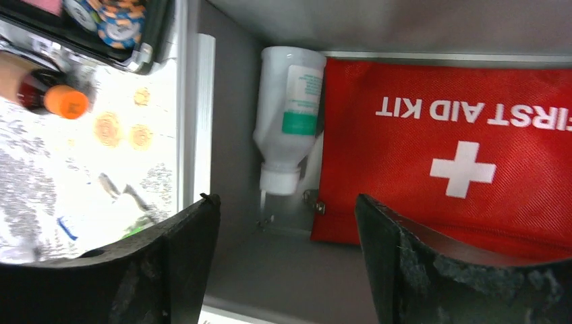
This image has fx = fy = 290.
Which sits in front relative to the camera, the white bottle at (293, 65) or the orange-capped brown bottle at (34, 88)?
white bottle
I'm curious how wide the white bottle at (293, 65) is. Report lengths in centimetres. Roughly is fine.
4
What would a ruler say the white bottle at (293, 65) is, lengthwise? Report lengths in centimetres. Roughly is fine.
10
Could you work out the distance between the white bottle at (293, 65) and the orange-capped brown bottle at (34, 88)? Report lengths in centimetres. Roughly is fine.
24
